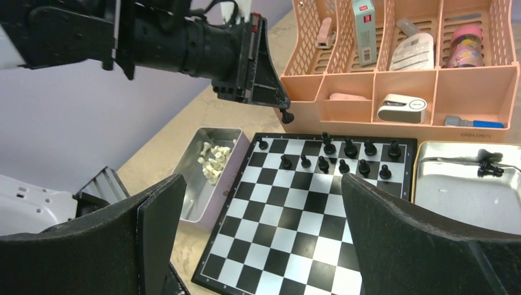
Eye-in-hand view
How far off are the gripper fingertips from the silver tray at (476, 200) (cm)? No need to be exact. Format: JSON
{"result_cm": 32}
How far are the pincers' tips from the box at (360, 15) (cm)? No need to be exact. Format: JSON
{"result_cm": 43}
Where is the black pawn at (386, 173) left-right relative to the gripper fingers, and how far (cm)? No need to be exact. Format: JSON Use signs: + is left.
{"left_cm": -17}
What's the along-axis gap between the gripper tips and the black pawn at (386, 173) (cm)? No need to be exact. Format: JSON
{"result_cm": 12}
